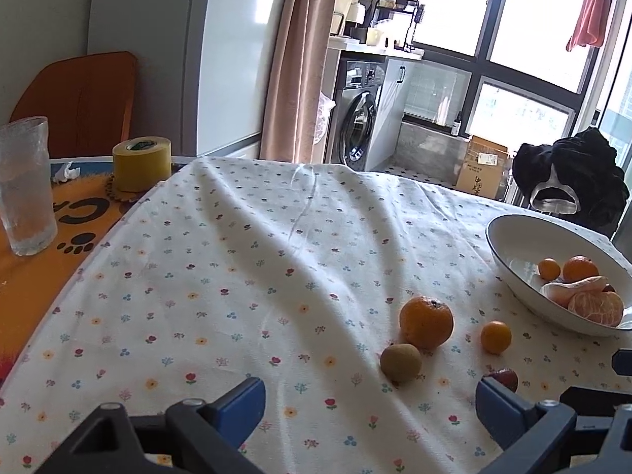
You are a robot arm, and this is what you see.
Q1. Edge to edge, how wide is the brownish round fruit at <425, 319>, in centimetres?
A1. 3.9

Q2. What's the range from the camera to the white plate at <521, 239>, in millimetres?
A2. 422

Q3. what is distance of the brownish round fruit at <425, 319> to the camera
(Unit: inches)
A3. 10.4

